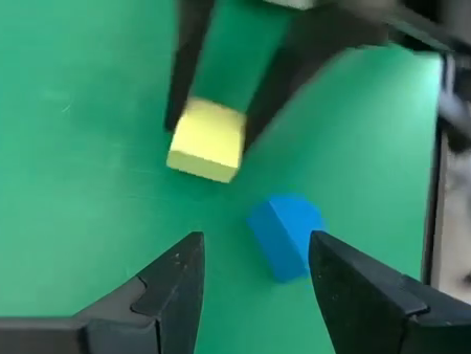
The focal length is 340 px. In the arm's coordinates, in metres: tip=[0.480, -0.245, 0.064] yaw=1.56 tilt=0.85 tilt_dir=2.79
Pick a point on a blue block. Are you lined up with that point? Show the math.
Blue block: at (284, 236)
Going straight down, the gripper lands at: (203, 279)
Gap right in the image ≈ 0.029 m
Gap up in the image ≈ 0.016 m
Image right, in the arm's axes = (cos(yaw), sin(yaw)) = (cos(1.56), sin(1.56)) = (0.011, 1.000)
Image up, in the arm's axes = (-sin(yaw), cos(yaw)) = (-1.000, 0.011)
Move = gap right × image right + gap up × image up = 0.029 × (0.011, 1.000) + 0.016 × (-1.000, 0.011) = (-0.016, 0.029) m
Target = tip + move = (0.480, -0.245) + (-0.016, 0.029) = (0.464, -0.216) m
Distance to move = √((-0.016)² + 0.029²) = 0.033 m
Lined up (within 0.02 m)? 0.033 ≥ 0.02, so no
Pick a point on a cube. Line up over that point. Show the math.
Cube: at (207, 138)
Going straight down, the gripper lands at: (203, 279)
Gap right in the image ≈ -0.009 m
Gap up in the image ≈ 0.057 m
Image right, in the arm's axes = (cos(yaw), sin(yaw)) = (cos(1.56), sin(1.56)) = (0.011, 1.000)
Image up, in the arm's axes = (-sin(yaw), cos(yaw)) = (-1.000, 0.011)
Move = gap right × image right + gap up × image up = -0.009 × (0.011, 1.000) + 0.057 × (-1.000, 0.011) = (-0.057, -0.008) m
Target = tip + move = (0.480, -0.245) + (-0.057, -0.008) = (0.423, -0.253) m
Distance to move = √((-0.057)² + (-0.008)²) = 0.058 m
Lined up to begin with (within 0.02 m)? 0.058 ≥ 0.02, so no
